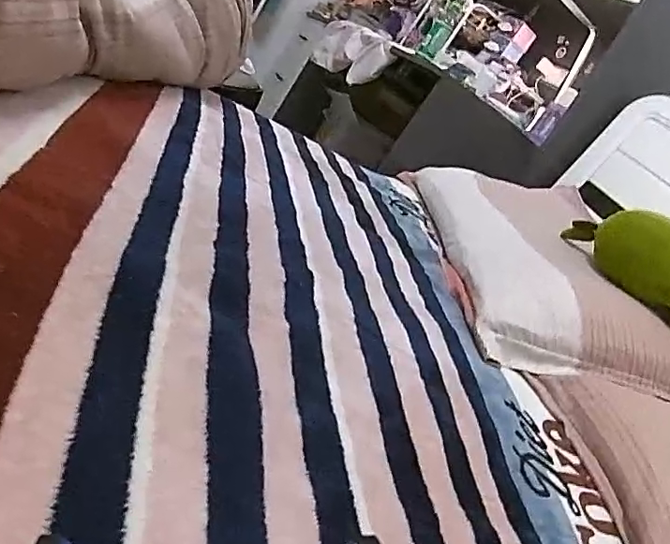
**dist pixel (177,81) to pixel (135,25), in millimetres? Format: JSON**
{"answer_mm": 206}

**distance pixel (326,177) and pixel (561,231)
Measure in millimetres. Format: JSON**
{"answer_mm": 420}

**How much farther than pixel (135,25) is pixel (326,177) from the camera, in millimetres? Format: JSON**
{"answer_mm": 295}

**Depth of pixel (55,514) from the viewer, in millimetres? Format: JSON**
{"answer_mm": 193}

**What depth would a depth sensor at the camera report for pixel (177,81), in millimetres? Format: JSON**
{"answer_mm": 831}

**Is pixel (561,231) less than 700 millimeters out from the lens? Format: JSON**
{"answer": false}

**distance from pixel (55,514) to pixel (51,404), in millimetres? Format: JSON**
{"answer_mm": 62}

